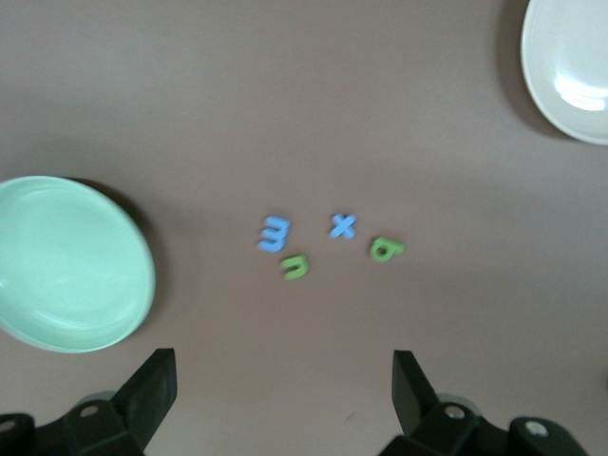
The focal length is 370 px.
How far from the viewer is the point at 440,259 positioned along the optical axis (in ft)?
1.33

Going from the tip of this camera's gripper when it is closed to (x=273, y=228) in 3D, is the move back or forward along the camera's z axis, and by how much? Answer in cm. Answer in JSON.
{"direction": "forward", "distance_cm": 23.2}

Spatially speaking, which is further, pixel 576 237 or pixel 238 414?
pixel 238 414

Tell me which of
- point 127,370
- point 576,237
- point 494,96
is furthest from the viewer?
point 127,370

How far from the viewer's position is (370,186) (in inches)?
15.12

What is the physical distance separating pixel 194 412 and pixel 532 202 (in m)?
0.47

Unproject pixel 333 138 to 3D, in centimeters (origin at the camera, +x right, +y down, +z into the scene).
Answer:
(2.7, -9.4, 37.0)

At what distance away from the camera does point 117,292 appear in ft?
1.35

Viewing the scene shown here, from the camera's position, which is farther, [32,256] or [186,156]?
[32,256]

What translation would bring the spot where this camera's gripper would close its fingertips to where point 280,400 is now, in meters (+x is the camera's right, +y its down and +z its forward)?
(-0.023, 0.148, 0.295)

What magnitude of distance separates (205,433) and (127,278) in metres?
0.23

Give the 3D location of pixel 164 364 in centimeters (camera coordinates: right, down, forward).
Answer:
(-5.4, 5.0, 13.9)

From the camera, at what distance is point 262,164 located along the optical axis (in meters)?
0.38

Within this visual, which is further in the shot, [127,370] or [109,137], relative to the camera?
[127,370]

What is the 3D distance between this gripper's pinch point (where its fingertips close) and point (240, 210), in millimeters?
250

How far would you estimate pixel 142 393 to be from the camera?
0.12 meters

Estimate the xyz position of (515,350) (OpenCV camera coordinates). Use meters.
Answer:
(0.250, 0.142, 0.438)

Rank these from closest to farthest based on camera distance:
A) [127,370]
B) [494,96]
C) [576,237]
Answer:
[494,96] < [576,237] < [127,370]

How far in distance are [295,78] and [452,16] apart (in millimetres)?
155

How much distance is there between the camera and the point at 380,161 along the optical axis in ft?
1.24

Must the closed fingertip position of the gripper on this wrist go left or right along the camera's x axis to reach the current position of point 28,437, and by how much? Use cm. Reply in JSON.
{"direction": "left", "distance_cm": 6.4}

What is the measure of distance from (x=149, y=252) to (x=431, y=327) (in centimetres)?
33.2

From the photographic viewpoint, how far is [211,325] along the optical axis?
429 millimetres

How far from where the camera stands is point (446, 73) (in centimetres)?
35.3

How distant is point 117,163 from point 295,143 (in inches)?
7.30

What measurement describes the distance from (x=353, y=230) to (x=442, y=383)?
0.23m

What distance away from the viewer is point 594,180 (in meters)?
0.38
